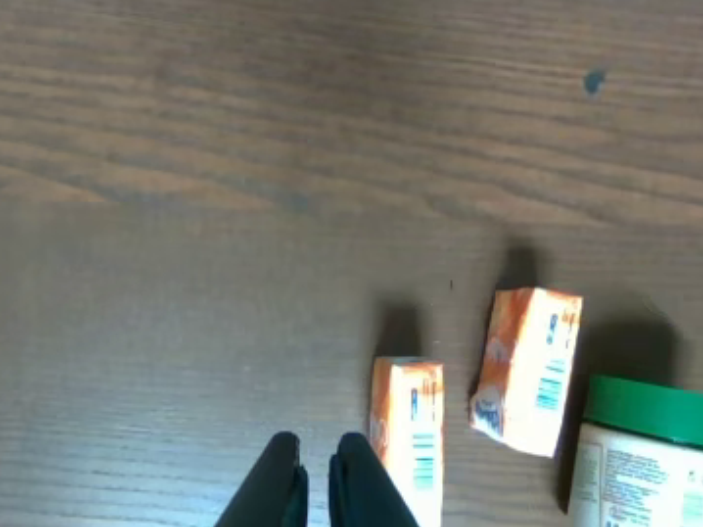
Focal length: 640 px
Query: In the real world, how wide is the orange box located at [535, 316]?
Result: 1.6 inches.
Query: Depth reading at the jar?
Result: 11.0 inches.
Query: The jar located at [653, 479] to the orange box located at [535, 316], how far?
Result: 3.4 inches.
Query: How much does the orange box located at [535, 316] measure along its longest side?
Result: 2.8 inches.
